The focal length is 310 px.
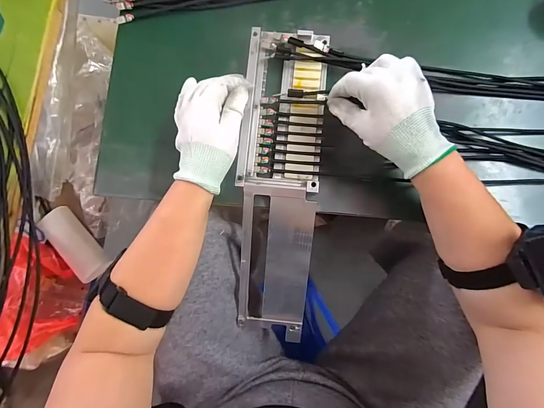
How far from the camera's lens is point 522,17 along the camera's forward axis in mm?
383

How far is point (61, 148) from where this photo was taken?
1.619ft

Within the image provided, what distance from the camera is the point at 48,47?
40.4cm

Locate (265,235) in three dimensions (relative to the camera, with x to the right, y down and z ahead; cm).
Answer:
(-0.8, 4.0, 38.5)

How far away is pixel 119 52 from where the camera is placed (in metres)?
0.40

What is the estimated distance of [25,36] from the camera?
0.40m

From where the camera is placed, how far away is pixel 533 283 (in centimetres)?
26.7

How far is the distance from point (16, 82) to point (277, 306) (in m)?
0.44

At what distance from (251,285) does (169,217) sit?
14.9 cm

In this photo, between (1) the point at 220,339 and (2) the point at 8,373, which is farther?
(2) the point at 8,373

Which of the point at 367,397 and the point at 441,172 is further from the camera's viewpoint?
the point at 367,397

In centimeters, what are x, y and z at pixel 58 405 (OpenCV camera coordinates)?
(-18.4, 17.3, 26.5)

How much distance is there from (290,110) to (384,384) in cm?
37.8

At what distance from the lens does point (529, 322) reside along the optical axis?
287mm

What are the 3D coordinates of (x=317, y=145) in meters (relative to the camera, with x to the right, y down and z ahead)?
(0.056, -0.072, 0.376)

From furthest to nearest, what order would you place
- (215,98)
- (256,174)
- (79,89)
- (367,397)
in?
(79,89) → (367,397) → (256,174) → (215,98)

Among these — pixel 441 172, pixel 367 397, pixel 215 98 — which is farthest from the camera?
pixel 367 397

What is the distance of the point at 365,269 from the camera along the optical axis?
3.130ft

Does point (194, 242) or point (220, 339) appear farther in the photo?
point (220, 339)

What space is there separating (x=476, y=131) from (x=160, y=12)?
42.9 centimetres

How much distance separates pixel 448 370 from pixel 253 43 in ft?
1.52

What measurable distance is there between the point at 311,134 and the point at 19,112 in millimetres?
363

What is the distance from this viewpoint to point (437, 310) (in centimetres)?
37.0
